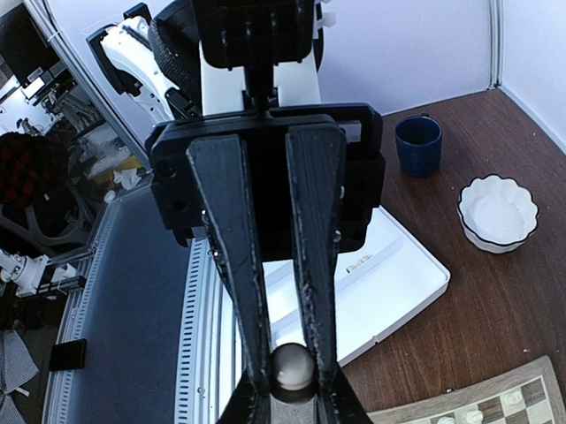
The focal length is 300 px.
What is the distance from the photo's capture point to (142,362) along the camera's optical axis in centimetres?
47.6

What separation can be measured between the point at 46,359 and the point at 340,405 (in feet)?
3.020

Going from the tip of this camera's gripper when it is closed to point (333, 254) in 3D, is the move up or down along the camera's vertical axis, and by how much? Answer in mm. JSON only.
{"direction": "up", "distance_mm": 43}

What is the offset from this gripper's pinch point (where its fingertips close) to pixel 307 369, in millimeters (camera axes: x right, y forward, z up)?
(3, -26, 15)

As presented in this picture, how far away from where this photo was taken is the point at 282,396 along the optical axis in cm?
6.6

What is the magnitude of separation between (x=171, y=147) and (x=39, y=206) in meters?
1.422

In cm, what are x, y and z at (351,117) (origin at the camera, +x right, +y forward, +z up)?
(2.7, 12.2, 4.0)

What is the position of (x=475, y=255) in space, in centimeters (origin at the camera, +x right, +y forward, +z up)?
(29.2, 40.1, -7.1)

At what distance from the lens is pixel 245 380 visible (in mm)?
76

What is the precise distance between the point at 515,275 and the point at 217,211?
0.463 meters

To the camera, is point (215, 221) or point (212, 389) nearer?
point (215, 221)

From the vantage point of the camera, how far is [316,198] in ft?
0.280

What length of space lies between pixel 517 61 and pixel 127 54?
0.809 m

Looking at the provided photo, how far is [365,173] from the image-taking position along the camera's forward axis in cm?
12.9

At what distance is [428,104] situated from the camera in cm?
65.9

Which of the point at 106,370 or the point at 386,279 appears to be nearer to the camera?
the point at 386,279

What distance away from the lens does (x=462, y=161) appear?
52.0cm

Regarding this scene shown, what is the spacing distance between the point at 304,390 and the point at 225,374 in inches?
16.87

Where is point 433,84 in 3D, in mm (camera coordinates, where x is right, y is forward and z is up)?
(385, 681, 331)

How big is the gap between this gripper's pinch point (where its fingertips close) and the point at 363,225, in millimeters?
74

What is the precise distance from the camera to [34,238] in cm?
104.7

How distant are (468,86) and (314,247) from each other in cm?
85.6

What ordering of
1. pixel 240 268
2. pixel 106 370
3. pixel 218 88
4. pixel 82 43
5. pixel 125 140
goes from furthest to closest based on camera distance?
pixel 125 140 → pixel 82 43 → pixel 106 370 → pixel 218 88 → pixel 240 268

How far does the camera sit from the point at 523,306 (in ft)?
1.060

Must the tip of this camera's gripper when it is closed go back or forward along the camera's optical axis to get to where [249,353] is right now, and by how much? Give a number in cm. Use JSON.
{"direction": "back", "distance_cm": 2.6}

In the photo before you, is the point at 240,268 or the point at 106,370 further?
the point at 106,370

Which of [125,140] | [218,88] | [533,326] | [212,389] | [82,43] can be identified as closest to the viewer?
[218,88]
